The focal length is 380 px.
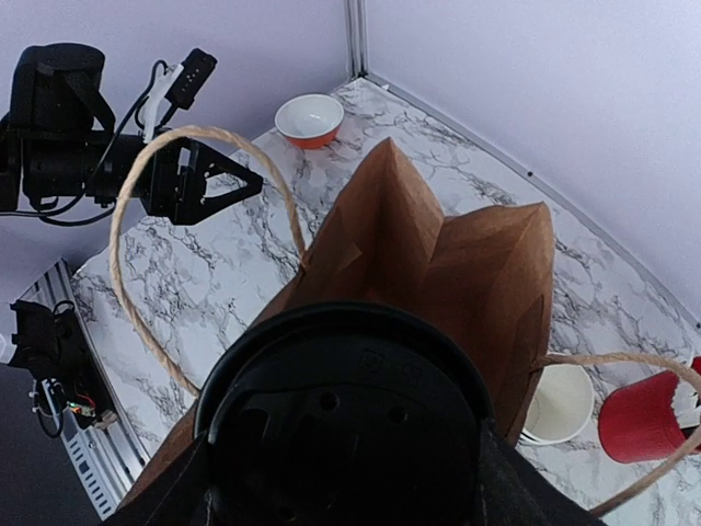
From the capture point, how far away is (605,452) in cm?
36.0

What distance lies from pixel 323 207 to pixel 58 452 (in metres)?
0.564

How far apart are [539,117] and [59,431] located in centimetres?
86.4

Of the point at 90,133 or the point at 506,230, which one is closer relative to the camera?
the point at 506,230

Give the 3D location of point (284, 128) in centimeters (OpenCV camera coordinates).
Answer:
(-9.8, -22.5, 62.0)

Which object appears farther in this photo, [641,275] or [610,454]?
[641,275]

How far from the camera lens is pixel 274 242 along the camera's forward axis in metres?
0.550

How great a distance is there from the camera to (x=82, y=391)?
431mm

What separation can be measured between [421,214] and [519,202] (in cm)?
43.5

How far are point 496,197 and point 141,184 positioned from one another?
19.78 inches

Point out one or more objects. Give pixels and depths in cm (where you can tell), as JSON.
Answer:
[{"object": "lid", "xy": [346, 422], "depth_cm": 8.4}, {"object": "creased wall", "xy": [438, 252], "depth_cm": 20.8}, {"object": "twine handle", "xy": [114, 241]}]

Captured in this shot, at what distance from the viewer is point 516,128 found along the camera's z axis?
573 millimetres

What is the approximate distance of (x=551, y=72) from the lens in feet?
1.467

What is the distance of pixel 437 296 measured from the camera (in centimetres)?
23.4

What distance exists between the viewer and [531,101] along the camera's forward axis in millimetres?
510

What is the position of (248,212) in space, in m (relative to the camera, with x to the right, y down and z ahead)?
(-0.147, -0.075, 0.584)

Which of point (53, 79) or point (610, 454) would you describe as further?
point (610, 454)

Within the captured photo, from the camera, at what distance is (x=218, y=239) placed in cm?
56.2
